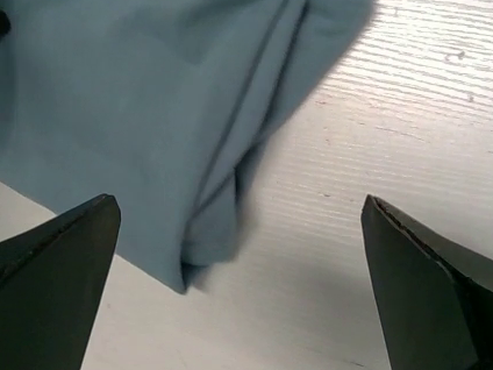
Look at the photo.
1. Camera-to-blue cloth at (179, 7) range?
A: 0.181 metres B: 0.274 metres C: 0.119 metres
B: 0.274 metres
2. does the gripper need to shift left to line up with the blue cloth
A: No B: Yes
B: Yes
